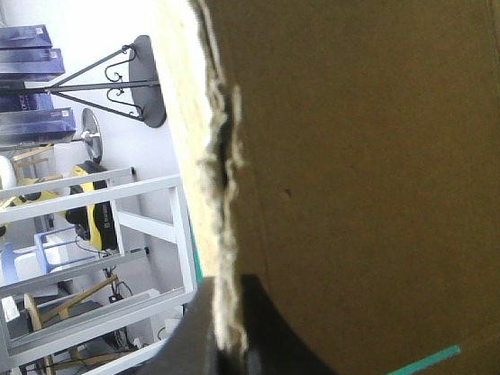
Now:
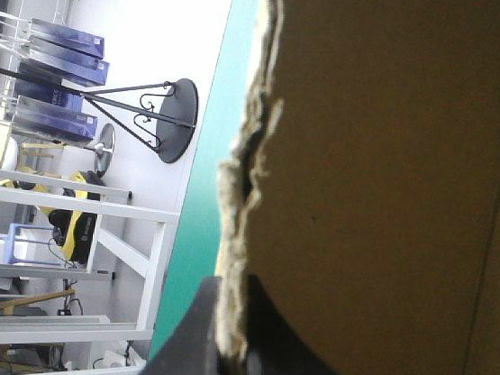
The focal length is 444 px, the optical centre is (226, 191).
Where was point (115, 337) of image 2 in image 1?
[169, 305]
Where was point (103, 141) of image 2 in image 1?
[87, 128]
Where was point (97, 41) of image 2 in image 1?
[40, 31]
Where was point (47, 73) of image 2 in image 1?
[6, 82]
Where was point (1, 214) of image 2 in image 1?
[22, 230]
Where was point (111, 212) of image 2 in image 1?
[121, 194]
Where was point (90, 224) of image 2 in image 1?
[107, 211]
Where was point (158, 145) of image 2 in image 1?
[140, 113]
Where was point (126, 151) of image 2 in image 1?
[113, 130]
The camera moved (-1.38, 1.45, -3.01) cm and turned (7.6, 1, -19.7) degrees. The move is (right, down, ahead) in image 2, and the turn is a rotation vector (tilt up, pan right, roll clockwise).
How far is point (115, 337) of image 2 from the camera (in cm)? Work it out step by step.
In image 1: (169, 305)
Lens distortion: small
With the camera's turn undone = (169, 305) rotated by (-7.6, -1, 19.7) degrees = (112, 341)
Parallax in y = 341 - 337 = 4 px, too small to triangulate
Estimated depth ≈ 237.4 cm
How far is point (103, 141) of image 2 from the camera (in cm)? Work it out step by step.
In image 1: (87, 128)
Lens distortion: small
With the camera's turn undone = (87, 128) rotated by (-7.6, -1, 19.7) degrees = (100, 142)
Parallax in x = 100 - 103 = -3 px, too small to triangulate
Estimated depth ≈ 428.0 cm
